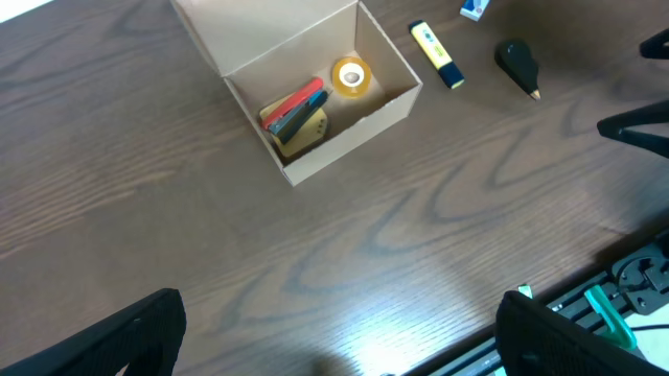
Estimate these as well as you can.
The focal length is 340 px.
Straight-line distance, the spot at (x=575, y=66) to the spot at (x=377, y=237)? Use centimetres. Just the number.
39.2

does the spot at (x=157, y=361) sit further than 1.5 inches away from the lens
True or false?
True

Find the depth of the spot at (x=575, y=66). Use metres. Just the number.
0.501

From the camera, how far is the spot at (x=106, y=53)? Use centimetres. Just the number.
51.3

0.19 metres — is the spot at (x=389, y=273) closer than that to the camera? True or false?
False

